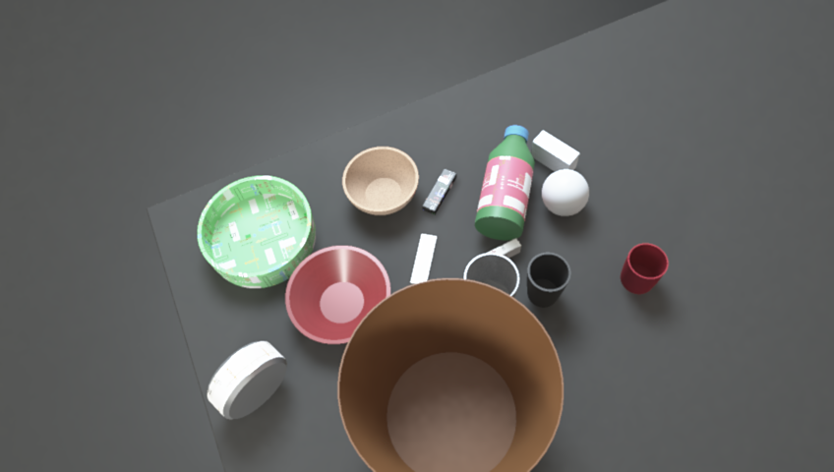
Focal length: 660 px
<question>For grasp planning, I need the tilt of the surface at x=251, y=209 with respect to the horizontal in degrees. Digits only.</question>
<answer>0</answer>
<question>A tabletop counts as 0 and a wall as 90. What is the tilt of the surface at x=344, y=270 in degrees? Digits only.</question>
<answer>43</answer>
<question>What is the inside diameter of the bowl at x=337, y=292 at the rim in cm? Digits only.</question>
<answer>11.3</answer>
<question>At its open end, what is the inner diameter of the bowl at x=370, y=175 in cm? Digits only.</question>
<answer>8.8</answer>
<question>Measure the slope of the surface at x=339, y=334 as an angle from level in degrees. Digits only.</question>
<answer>44</answer>
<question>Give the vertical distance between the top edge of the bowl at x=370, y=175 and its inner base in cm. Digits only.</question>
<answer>3.6</answer>
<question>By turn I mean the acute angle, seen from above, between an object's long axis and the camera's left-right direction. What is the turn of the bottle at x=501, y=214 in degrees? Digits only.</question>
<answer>77</answer>
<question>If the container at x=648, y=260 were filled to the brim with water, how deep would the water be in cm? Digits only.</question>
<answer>4.9</answer>
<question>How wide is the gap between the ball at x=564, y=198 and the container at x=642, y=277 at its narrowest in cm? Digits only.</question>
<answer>8.0</answer>
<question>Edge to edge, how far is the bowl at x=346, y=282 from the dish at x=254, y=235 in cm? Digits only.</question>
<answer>0.9</answer>
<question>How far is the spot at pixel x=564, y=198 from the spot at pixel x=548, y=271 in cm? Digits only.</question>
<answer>9.1</answer>
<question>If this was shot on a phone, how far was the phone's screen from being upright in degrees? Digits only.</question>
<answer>63</answer>
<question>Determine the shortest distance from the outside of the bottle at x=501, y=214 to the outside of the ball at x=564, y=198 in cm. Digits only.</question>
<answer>1.5</answer>
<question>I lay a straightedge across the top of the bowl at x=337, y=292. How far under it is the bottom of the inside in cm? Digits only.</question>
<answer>2.9</answer>
